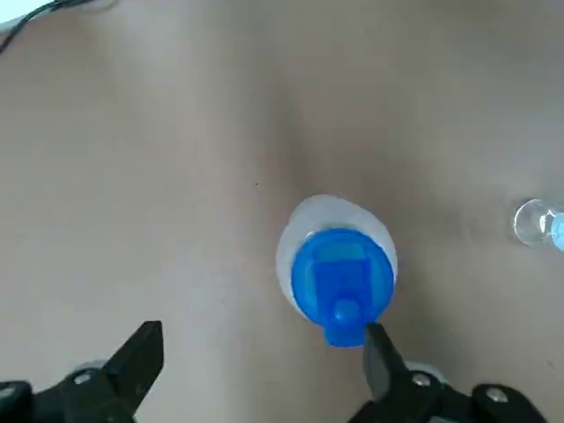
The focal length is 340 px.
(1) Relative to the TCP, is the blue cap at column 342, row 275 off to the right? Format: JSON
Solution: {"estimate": true}
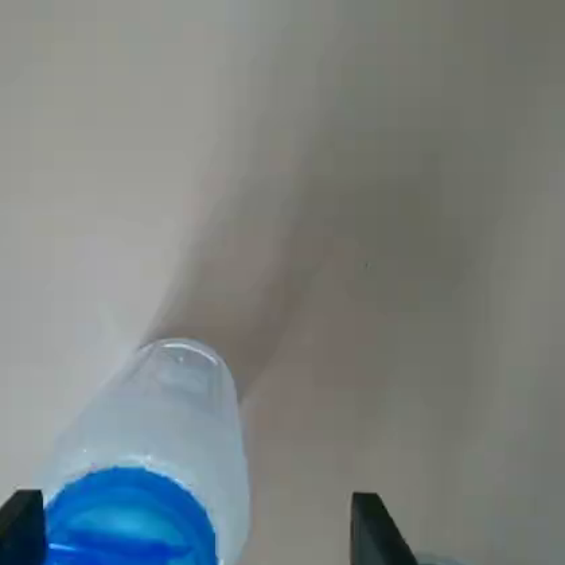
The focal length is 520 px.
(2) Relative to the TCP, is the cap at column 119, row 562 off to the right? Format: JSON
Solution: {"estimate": false}
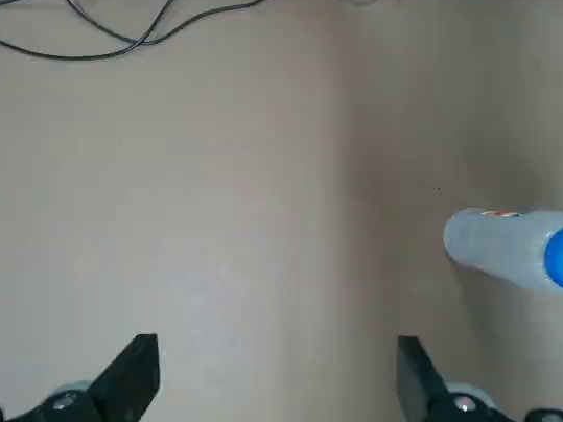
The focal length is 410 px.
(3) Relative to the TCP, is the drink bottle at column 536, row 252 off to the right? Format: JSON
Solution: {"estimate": true}
